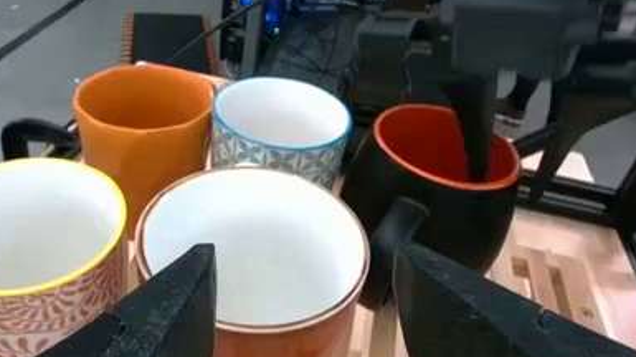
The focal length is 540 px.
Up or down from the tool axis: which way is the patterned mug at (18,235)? Shift down.
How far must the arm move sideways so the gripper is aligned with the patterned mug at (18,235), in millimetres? Roughly 114 mm left.
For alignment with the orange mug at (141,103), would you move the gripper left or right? The orange mug at (141,103)? left.
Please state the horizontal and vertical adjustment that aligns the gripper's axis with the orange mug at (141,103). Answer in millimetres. It's 94 mm left and 26 mm down.
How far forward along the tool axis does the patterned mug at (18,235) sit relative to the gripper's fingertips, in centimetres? 11.1 cm.
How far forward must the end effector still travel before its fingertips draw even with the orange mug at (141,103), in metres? Looks like 0.278 m.
